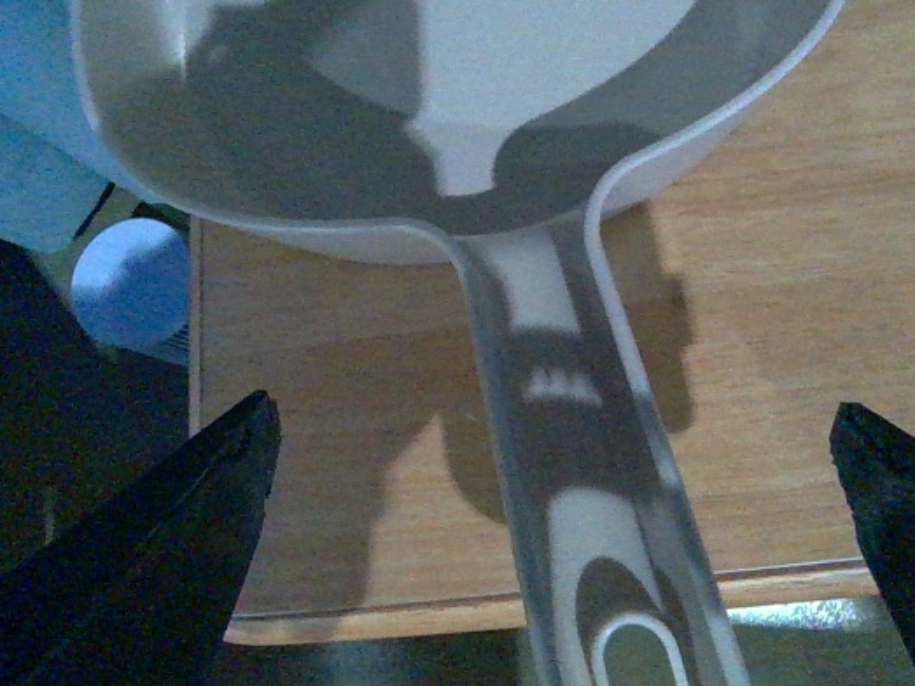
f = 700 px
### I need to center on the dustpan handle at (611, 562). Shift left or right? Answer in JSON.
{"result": "right"}

